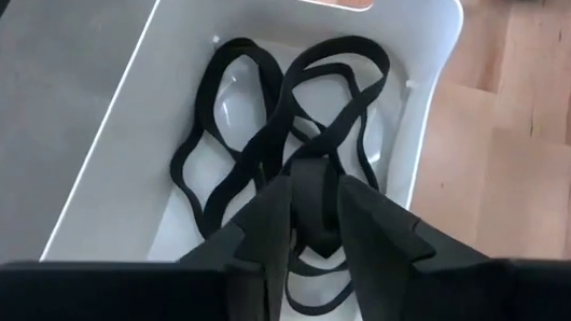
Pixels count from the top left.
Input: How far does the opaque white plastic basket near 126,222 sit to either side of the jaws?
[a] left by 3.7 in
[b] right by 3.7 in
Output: a
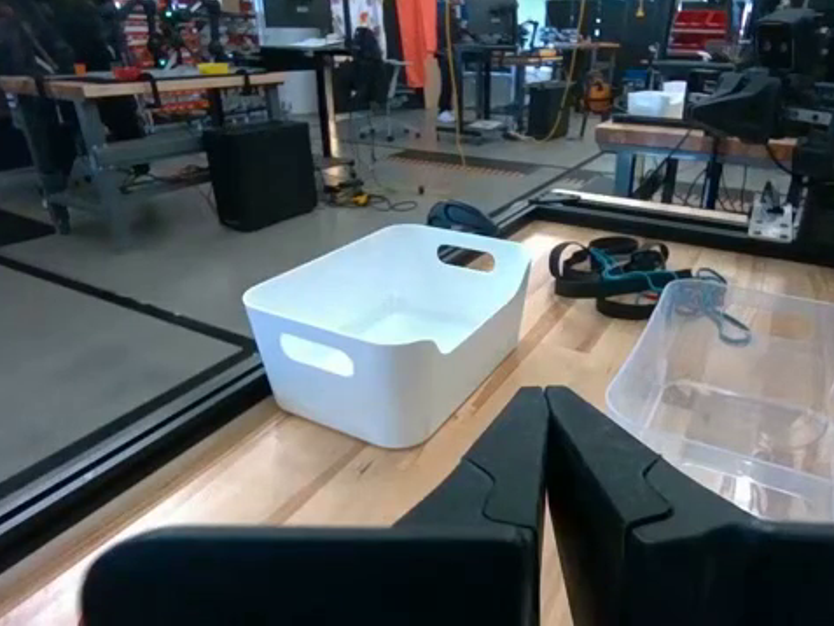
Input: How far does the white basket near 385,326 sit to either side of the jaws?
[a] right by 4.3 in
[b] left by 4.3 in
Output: b
